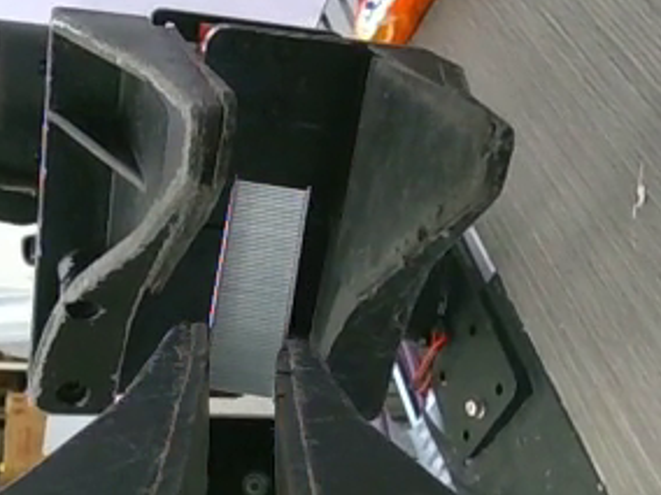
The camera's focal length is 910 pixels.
The image puts point 631,296 at a depth of 403 mm.
Point 431,282 is more remote from the camera than point 108,493 by 448 mm.
As the crow flies, point 240,166 to point 531,54 is 298 mm.
Comparing point 534,180 and point 240,166, the smaller distance from the camera belongs to point 240,166.
The image puts point 531,54 at a depth of 483 mm.
The z-distance from the camera to point 529,284 is 470 mm.
Between point 108,493 and point 431,282, the distance is 454 mm.
